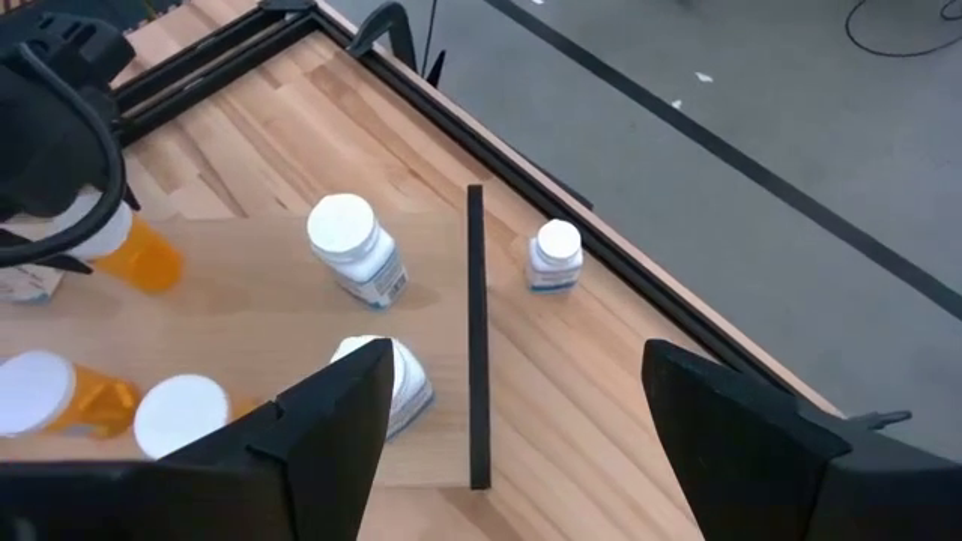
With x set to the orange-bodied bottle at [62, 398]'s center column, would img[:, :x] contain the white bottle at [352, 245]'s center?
No
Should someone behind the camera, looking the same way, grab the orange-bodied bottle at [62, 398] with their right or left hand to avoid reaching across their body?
Left
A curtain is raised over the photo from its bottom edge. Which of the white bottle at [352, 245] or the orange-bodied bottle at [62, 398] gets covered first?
The orange-bodied bottle
